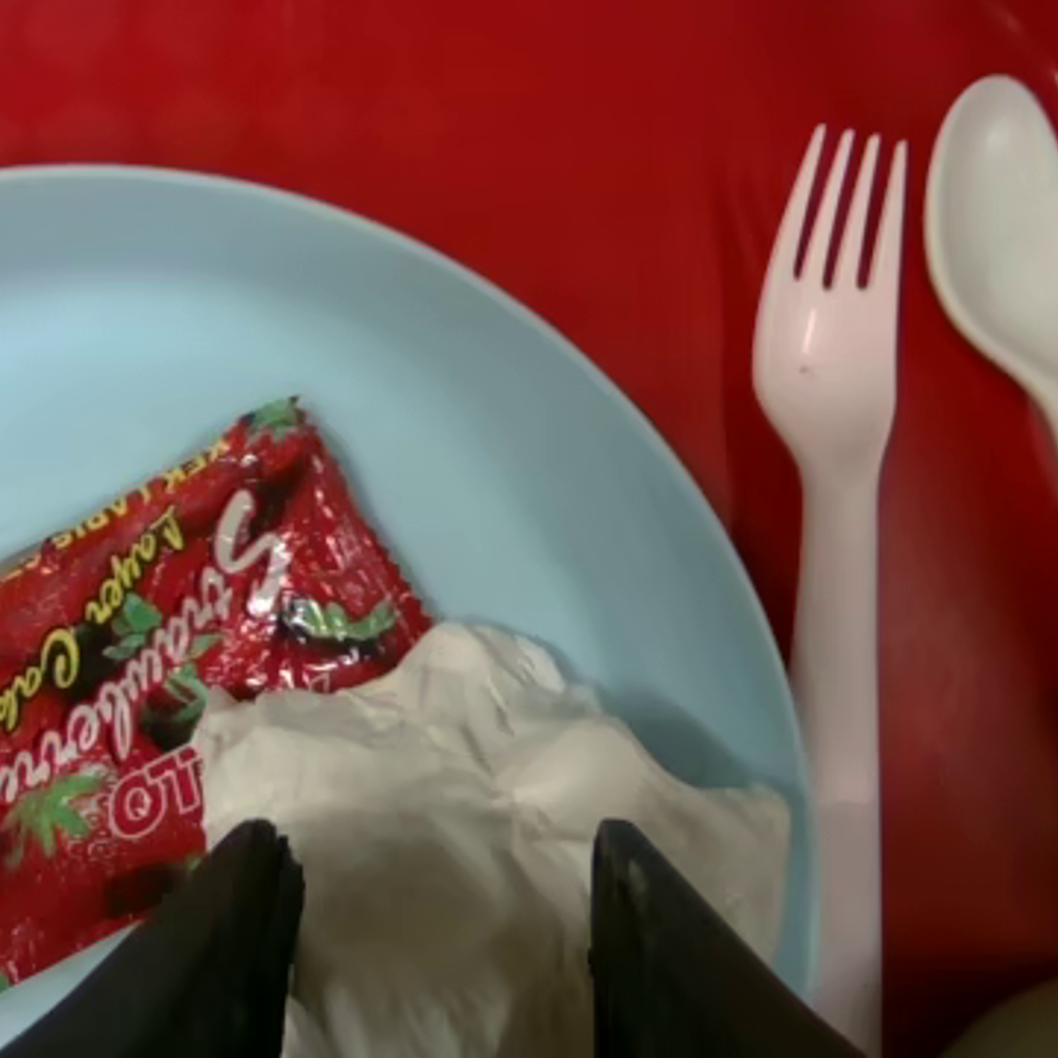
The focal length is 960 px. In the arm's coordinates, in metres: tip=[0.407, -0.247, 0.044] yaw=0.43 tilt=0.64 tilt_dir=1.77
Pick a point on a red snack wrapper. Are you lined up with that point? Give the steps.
Red snack wrapper: at (7, 780)
Going straight down, the gripper lands at: (421, 851)
Gap right in the image: about -0.049 m
Gap up in the image: about 0.005 m
Image right, in the arm's axes = (cos(yaw), sin(yaw)) = (cos(0.43), sin(0.43)) = (0.909, 0.417)
Image up, in the arm's axes = (-sin(yaw), cos(yaw)) = (-0.417, 0.909)
Move = gap right * image right + gap up * image up = -0.049 * (0.909, 0.417) + 0.005 * (-0.417, 0.909) = (-0.047, -0.016) m
Goal = tip + move = (0.407, -0.247) + (-0.047, -0.016) = (0.360, -0.263) m
Distance to move = sqrt((-0.047)^2 + (-0.016)^2) = 0.050 m
Lined up (within 0.02 m)? 0.050 >= 0.02, so no
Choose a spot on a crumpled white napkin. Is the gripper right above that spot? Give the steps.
Crumpled white napkin: at (474, 780)
Going straight down, the gripper lands at: (421, 851)
Gap right in the image: about 0.007 m
Gap up in the image: about 0.007 m
Image right, in the arm's axes = (cos(yaw), sin(yaw)) = (cos(0.43), sin(0.43)) = (0.909, 0.417)
Image up, in the arm's axes = (-sin(yaw), cos(yaw)) = (-0.417, 0.909)
Move = gap right * image right + gap up * image up = 0.007 * (0.909, 0.417) + 0.007 * (-0.417, 0.909) = (0.003, 0.009) m
Goal = tip + move = (0.407, -0.247) + (0.003, 0.009) = (0.410, -0.238) m
Distance to move = sqrt(0.003^2 + 0.009^2) = 0.009 m
Lined up (within 0.02 m)? 0.009 < 0.02, so yes
